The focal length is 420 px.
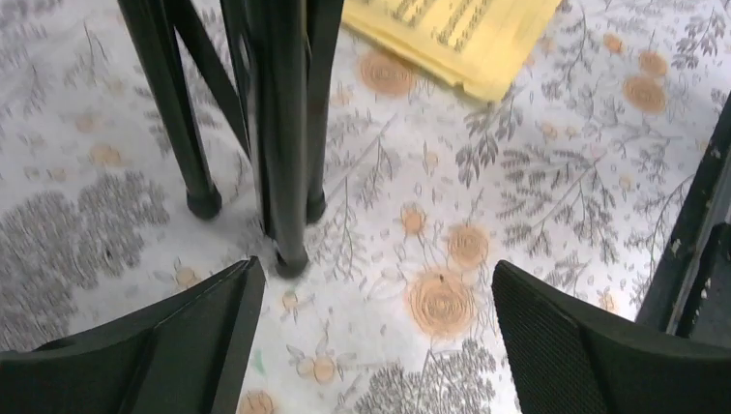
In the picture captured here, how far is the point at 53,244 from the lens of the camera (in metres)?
0.230

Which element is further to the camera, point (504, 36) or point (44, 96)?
point (504, 36)

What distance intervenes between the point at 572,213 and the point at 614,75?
0.146m

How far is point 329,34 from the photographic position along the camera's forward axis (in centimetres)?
15.0

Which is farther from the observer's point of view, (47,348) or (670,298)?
(670,298)

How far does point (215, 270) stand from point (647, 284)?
0.275 metres

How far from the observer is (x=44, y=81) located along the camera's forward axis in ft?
0.881

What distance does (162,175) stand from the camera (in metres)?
0.254

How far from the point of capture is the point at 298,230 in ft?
0.617

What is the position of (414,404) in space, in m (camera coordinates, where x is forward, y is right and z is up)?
(0.221, 0.026, -0.106)

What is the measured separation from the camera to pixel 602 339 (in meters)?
0.075

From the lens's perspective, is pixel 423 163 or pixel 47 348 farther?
pixel 423 163

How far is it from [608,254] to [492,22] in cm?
20.7

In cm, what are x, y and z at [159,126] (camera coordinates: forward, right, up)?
(26.7, -13.0, 5.1)

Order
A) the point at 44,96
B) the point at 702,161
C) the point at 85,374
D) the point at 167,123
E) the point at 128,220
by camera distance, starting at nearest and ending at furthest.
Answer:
the point at 85,374 → the point at 167,123 → the point at 128,220 → the point at 44,96 → the point at 702,161

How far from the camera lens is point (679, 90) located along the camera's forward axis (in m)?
0.348

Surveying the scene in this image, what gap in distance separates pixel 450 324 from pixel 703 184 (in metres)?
0.243

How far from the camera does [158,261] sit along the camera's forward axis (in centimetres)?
23.3

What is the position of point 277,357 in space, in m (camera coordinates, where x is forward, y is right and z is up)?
(0.222, -0.046, -0.080)

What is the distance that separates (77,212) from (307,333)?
14.7cm

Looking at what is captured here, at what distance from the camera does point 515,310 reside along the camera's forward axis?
122mm

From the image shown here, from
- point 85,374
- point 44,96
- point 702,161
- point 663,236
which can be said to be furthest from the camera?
point 702,161

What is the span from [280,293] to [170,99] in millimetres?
120
